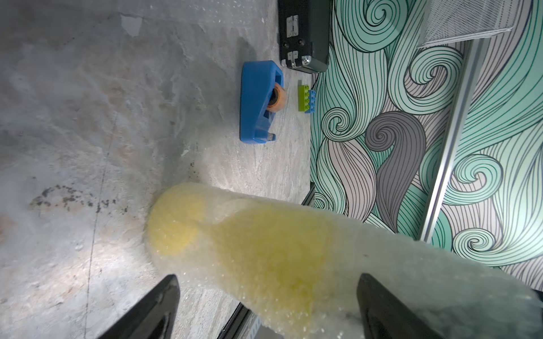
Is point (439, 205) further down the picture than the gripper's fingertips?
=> No.
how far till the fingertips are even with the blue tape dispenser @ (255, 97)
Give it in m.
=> About 0.249 meters along the axis.
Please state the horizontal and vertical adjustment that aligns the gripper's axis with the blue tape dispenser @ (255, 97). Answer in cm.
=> Move the gripper 1.9 centimeters left and 5.3 centimeters up.
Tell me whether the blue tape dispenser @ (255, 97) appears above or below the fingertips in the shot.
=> In the shot, the blue tape dispenser @ (255, 97) is above the fingertips.
